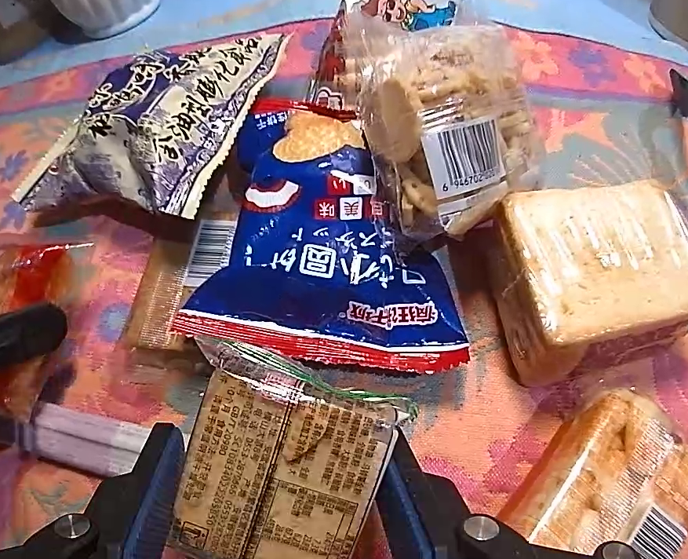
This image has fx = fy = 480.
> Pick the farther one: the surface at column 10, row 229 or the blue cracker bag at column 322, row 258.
surface at column 10, row 229
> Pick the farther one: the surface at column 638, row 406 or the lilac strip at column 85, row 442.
lilac strip at column 85, row 442
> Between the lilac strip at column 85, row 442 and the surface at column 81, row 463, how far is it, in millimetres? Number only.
8
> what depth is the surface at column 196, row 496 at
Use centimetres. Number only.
9.9
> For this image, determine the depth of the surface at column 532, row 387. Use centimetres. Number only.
15.6
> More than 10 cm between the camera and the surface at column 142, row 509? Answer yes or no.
No
